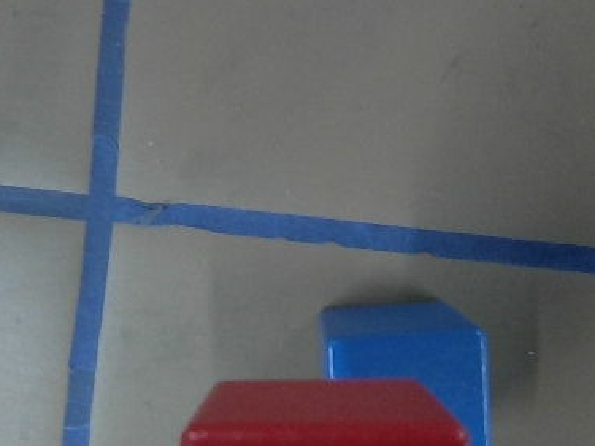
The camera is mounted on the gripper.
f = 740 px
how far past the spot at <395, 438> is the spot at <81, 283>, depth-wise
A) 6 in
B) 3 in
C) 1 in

A

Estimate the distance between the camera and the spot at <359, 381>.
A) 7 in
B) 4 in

A

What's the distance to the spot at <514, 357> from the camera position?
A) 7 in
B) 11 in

B

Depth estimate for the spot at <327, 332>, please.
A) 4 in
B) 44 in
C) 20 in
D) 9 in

D

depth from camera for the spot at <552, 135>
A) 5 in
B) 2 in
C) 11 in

C

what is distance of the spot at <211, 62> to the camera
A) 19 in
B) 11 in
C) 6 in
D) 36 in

B

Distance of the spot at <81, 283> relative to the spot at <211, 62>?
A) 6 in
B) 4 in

B

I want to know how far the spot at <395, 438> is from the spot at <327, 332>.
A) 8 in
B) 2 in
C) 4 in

C

